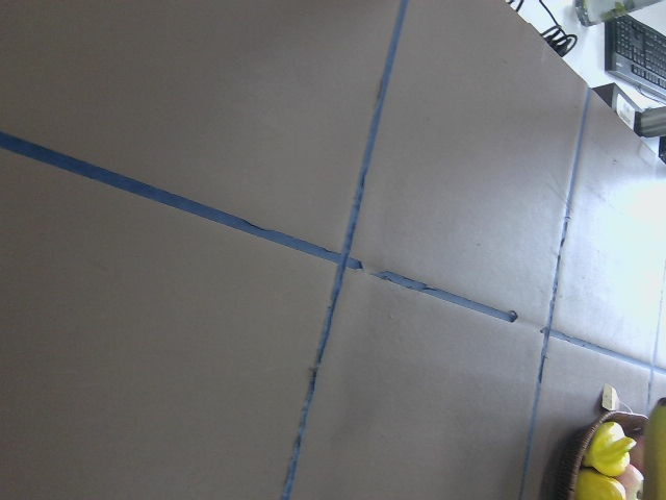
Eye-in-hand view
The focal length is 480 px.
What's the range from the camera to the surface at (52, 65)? Close to 12.9 in.
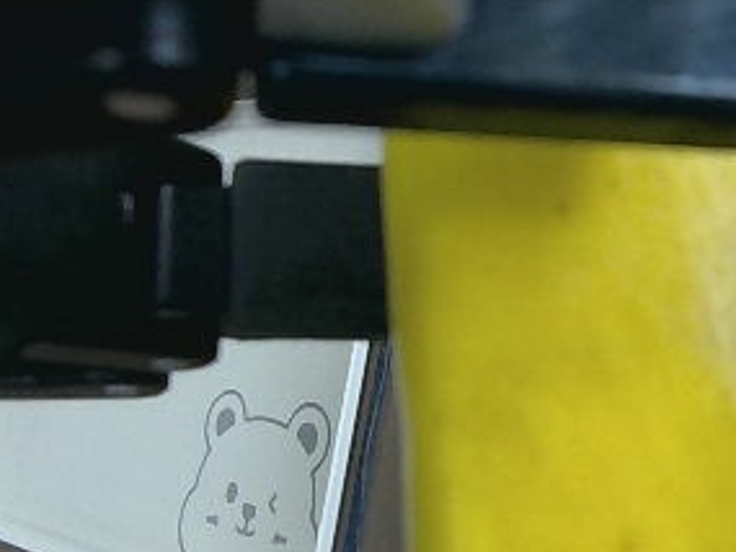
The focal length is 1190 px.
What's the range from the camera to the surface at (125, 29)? Close to 3.0 in.
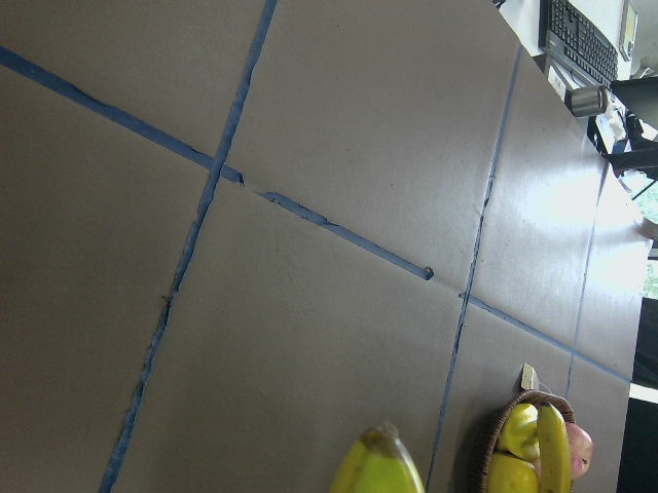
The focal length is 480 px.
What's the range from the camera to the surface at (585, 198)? Close to 35.9 in.
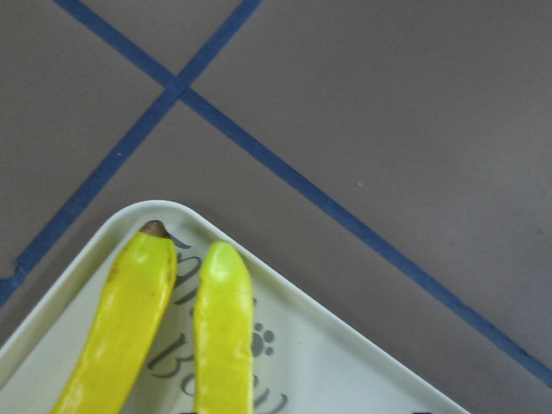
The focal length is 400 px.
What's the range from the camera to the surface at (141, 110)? Close to 9.3 in.
